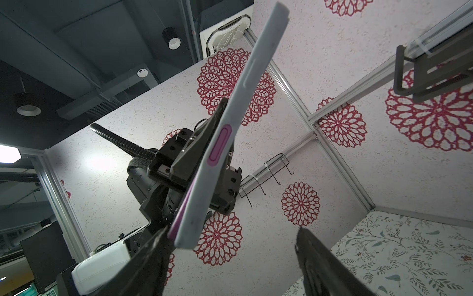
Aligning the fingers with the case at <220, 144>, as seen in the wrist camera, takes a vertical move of 1.9in up.
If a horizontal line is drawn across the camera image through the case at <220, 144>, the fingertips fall below it.
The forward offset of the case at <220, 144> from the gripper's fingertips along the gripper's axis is 0.5in.
